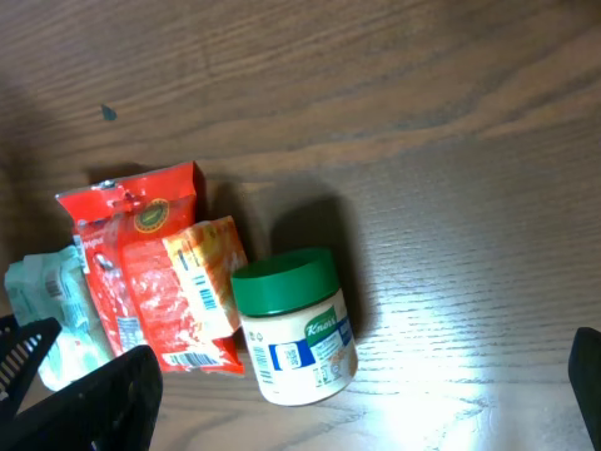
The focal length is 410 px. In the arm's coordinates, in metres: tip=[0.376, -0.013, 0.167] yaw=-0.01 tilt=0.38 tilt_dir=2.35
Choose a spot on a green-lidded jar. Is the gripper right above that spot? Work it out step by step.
Green-lidded jar: pixel (287, 288)
Going straight down, the gripper lands at: (430, 234)
Error right in the image ≈ -0.074 m
Error up in the image ≈ -0.025 m
Image right, in the arm's axes = (cos(yaw), sin(yaw)) = (cos(-0.01), sin(-0.01)) = (1.000, -0.010)
Image up, in the arm's axes = (-sin(yaw), cos(yaw)) = (0.010, 1.000)
Move = error right × image right + error up × image up = -0.074 × (1.000, -0.010) + (-0.025) × (0.010, 1.000) = (-0.074, -0.024) m
Goal = tip + move = (0.376, -0.013) + (-0.074, -0.024) = (0.302, -0.037) m
Length of the move = √((-0.074)² + (-0.024)²) = 0.078 m
Lined up (within 0.02 m)? 0.078 ≥ 0.02, so no
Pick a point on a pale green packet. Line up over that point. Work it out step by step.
Pale green packet: pixel (45, 279)
Going straight down, the gripper lands at: (430, 234)
Error right in the image ≈ -0.314 m
Error up in the image ≈ -0.052 m
Image right, in the arm's axes = (cos(yaw), sin(yaw)) = (cos(-0.01), sin(-0.01)) = (1.000, -0.010)
Image up, in the arm's axes = (-sin(yaw), cos(yaw)) = (0.010, 1.000)
Move = error right × image right + error up × image up = -0.314 × (1.000, -0.010) + (-0.052) × (0.010, 1.000) = (-0.315, -0.049) m
Goal = tip + move = (0.376, -0.013) + (-0.315, -0.049) = (0.061, -0.062) m
Length of the move = √((-0.315)² + (-0.049)²) = 0.319 m
Already lined up (within 0.02 m)? 0.319 ≥ 0.02, so no
